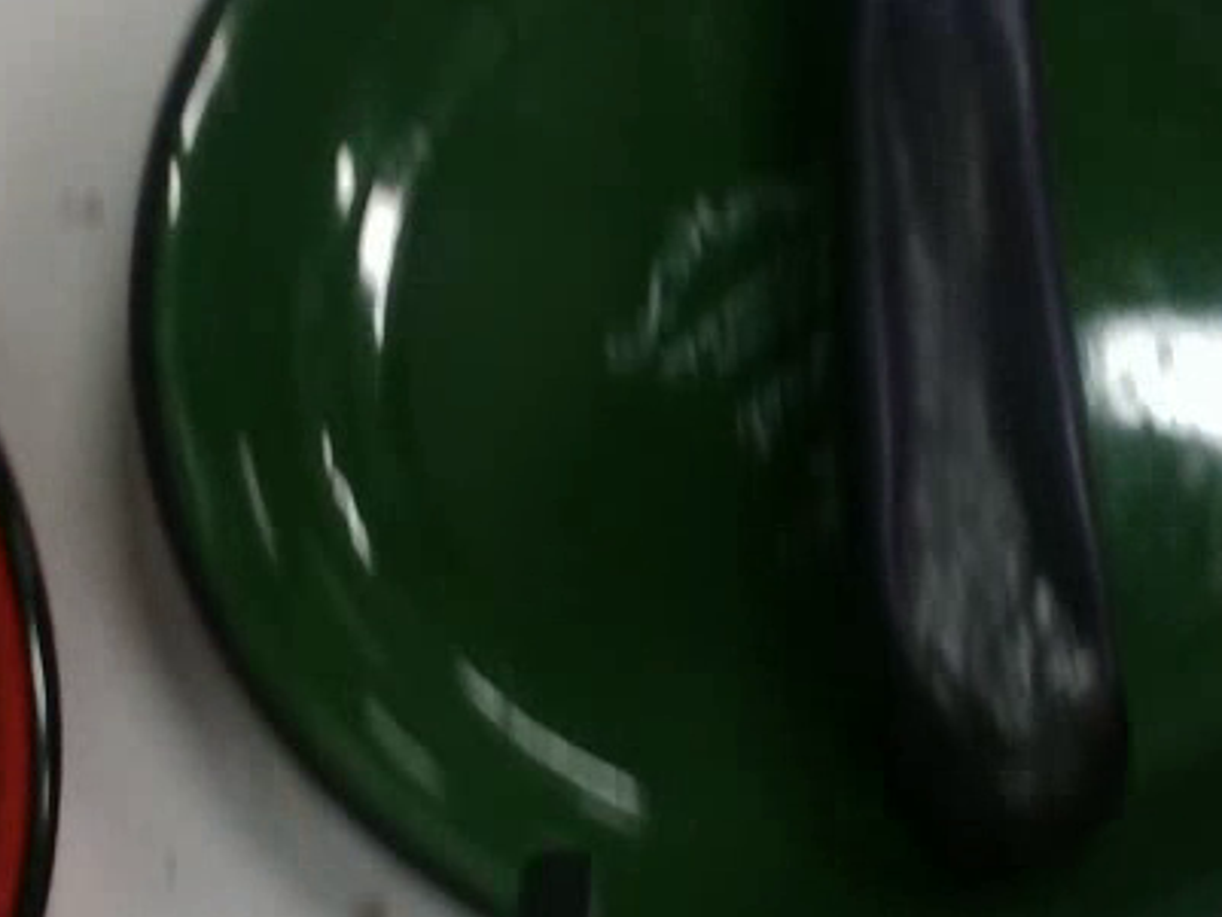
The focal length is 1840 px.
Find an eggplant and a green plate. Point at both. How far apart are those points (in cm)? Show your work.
Eggplant: pixel (967, 452), depth ≈ 27.3 cm
Green plate: pixel (324, 452), depth ≈ 29.6 cm
Offset in the image plane ≈ 10.0 cm
Depth offset = 29.6 - 27.3 = 2.3 cm
Distance = √(offset in the image plane² + depth offset²) = √(10.0² + 2.3²) = 10.3 cm
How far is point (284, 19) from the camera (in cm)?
29.1
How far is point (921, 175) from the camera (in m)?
0.281
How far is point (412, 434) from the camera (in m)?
0.303
